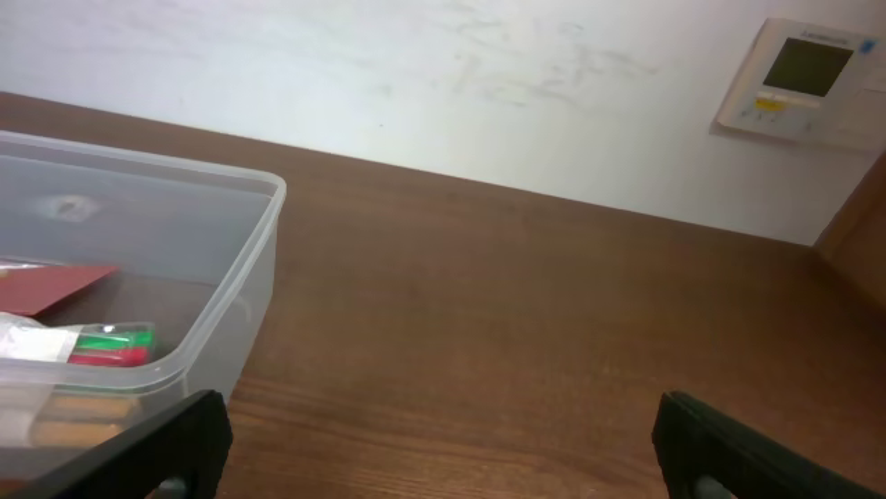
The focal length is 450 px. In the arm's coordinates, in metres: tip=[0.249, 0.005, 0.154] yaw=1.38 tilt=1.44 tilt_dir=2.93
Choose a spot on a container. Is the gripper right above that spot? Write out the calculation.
Container: pixel (168, 216)
Spot straight below the gripper: below the picture
Gap right in the picture ≈ -0.182 m
Gap up in the picture ≈ 0.224 m
Picture right, in the arm's axes = (cos(yaw), sin(yaw)) = (cos(1.38), sin(1.38)) = (0.190, 0.982)
Picture up, in the arm's axes = (-sin(yaw), cos(yaw)) = (-0.982, 0.190)
Move = gap right × picture right + gap up × picture up = -0.182 × (0.190, 0.982) + 0.224 × (-0.982, 0.190) = (-0.255, -0.136) m
Target = tip + move = (0.249, 0.005) + (-0.255, -0.136) = (-0.006, -0.131) m
Length of the move = √((-0.255)² + (-0.136)²) = 0.289 m
Lined up (within 0.02 m)? 0.289 ≥ 0.02, so no
